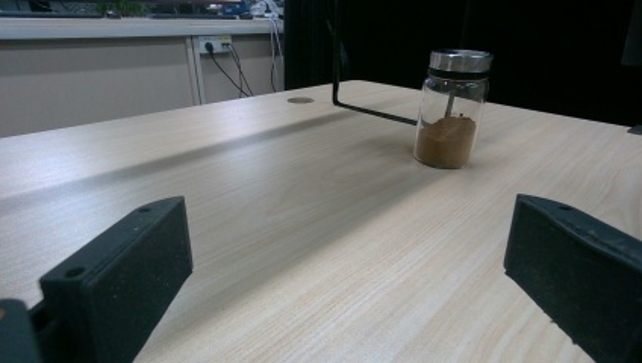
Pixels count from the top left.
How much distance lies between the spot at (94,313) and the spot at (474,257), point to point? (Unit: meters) 0.209 m
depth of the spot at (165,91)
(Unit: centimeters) 155.2 cm
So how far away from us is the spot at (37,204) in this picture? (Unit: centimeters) 25.7 cm
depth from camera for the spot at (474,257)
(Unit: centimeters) 21.0 cm
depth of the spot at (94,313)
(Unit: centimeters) 5.2 cm
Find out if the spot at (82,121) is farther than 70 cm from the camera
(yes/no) yes
